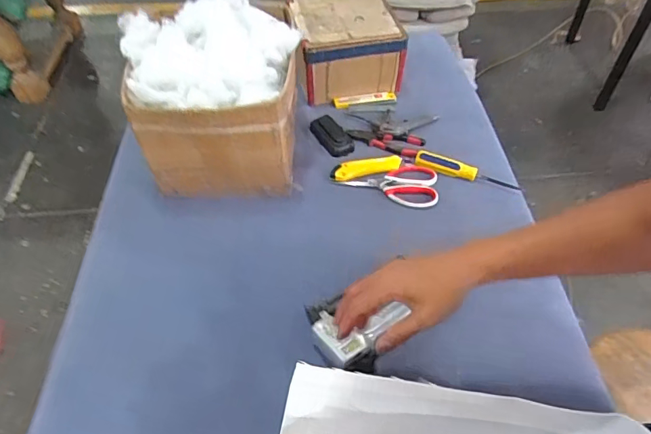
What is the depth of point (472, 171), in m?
0.83
